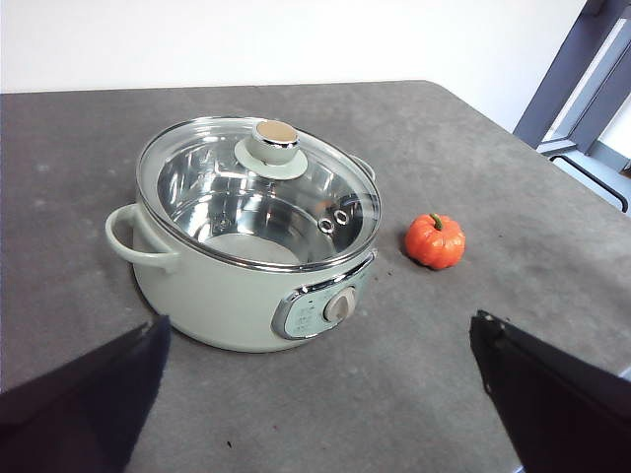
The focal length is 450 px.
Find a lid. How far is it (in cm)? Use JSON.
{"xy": [254, 192], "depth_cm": 53.7}
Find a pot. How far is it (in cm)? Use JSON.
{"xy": [252, 217], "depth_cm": 56.0}
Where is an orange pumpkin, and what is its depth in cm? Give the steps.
Position in the image: (435, 236)
Opposite edges: (409, 227), (462, 254)
Apparent size = sqrt((462 - 409)^2 + (254 - 227)^2) = 59 px
True size ≈ 7.9 cm
Depth = focal length * true size / apparent size = 450 * 7.9 / 59 = 60.3 cm
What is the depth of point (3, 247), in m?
0.48
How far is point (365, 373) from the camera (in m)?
0.47
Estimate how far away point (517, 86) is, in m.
1.51
